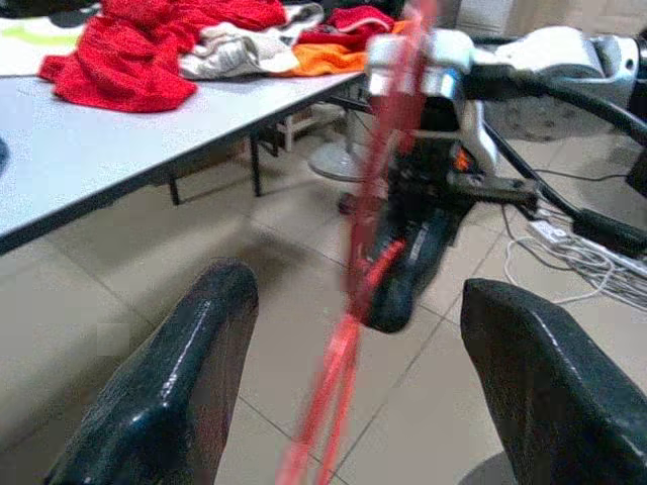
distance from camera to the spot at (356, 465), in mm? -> 839 mm.
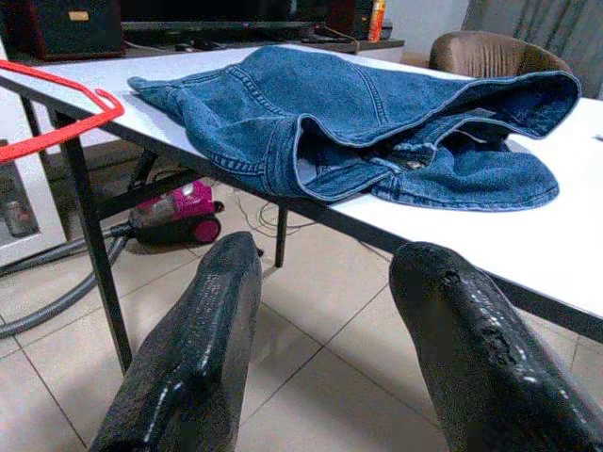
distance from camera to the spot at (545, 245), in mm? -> 256 mm.
